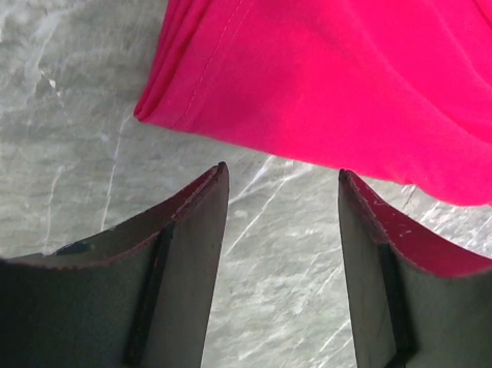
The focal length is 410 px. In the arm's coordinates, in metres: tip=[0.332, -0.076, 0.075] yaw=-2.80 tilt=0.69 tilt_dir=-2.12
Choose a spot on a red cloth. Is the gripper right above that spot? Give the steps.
Red cloth: at (405, 30)
Where the gripper would land: (222, 118)
Offset right in the picture ≈ 0.112 m
Offset up in the picture ≈ 0.029 m
Picture right, in the arm's axes = (cos(yaw), sin(yaw)) = (cos(-2.80), sin(-2.80)) = (-0.942, -0.335)
Picture up, in the arm's axes = (-sin(yaw), cos(yaw)) = (0.335, -0.942)
Move = offset right * picture right + offset up * picture up = 0.112 * (-0.942, -0.335) + 0.029 * (0.335, -0.942) = (-0.096, -0.065) m
Goal = tip + move = (0.332, -0.076) + (-0.096, -0.065) = (0.236, -0.141) m
Distance to move = sqrt((-0.096)^2 + (-0.065)^2) = 0.116 m
Lined up (within 0.02 m)? 0.116 >= 0.02, so no
